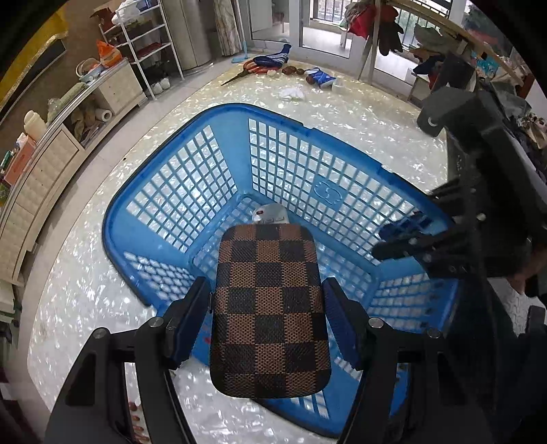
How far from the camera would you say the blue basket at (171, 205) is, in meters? I'd say 0.200 meters.
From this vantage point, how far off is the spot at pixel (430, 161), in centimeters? 32.1 centimeters, roughly.
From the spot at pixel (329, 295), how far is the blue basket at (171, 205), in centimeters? About 17.5 centimeters, straight-line.
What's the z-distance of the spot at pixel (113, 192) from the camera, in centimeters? It's about 32.5 centimeters away.
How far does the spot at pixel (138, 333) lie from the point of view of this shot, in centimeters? Roughly 6.4 centimeters from the viewpoint.
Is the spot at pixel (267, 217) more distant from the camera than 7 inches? yes
